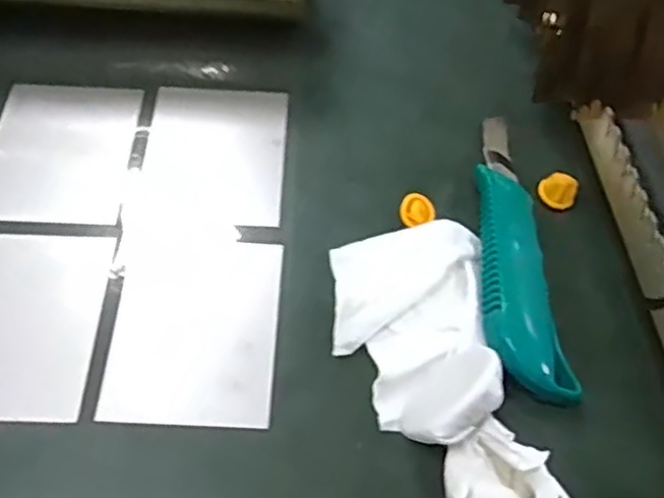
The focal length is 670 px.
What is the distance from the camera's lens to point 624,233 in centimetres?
34.6

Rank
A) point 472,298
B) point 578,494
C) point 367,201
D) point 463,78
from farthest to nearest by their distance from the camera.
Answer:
point 463,78 > point 367,201 > point 472,298 > point 578,494

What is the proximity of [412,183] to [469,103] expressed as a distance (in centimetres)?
7.5

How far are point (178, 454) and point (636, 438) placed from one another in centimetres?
21.4

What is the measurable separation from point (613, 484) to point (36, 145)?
354 millimetres

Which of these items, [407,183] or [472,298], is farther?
[407,183]

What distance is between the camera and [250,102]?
411 millimetres

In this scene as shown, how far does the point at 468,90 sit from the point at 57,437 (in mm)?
307

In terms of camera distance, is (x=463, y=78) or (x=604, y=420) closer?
(x=604, y=420)

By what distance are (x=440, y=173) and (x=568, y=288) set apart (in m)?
0.097

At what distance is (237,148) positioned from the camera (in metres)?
0.394

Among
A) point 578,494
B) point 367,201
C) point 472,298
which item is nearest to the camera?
point 578,494

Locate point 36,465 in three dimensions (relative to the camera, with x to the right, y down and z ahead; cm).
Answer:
(-13.1, 9.6, 29.6)

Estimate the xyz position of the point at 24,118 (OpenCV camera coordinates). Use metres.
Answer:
(-0.183, -0.078, 0.399)

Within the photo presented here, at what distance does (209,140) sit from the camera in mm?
396

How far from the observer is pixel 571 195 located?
0.379 meters

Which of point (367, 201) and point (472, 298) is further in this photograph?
point (367, 201)

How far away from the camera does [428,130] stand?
0.411 metres

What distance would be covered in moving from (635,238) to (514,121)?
114 millimetres

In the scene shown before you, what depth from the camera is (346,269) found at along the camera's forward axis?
337 millimetres

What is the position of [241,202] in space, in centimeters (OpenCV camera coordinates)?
(-5.1, -2.6, 37.7)

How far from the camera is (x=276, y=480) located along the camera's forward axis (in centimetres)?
30.3

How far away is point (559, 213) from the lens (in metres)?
0.385
